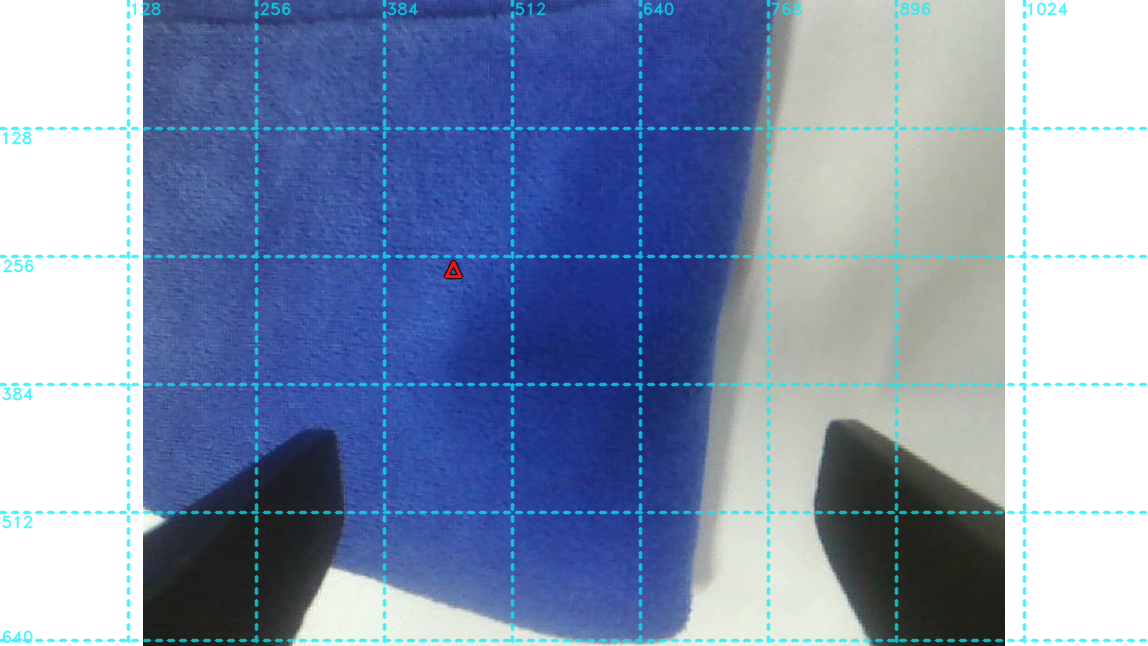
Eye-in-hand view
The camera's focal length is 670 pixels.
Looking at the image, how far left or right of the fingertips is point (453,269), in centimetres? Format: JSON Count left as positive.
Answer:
{"left_cm": 2.5}
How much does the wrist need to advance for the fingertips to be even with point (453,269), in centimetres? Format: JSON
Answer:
{"estimate_cm": 3.3}
